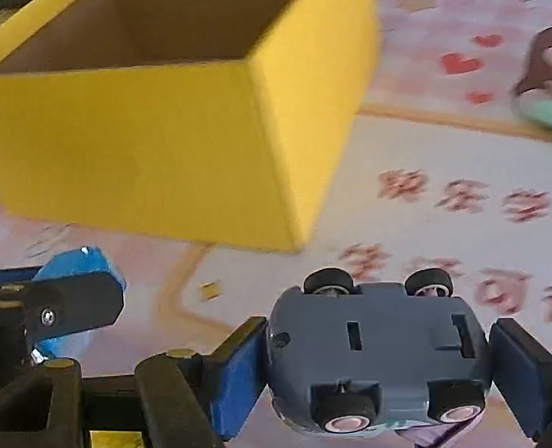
Operator: Would you say the spot at pixel (x=263, y=111) sits under 10 cm away from the camera?
Robot: No
Operator: Give me the depth of the spot at pixel (x=404, y=248).
Robot: 29.5 cm
Operator: distance camera the spot at pixel (x=302, y=46)
Robot: 27.4 cm
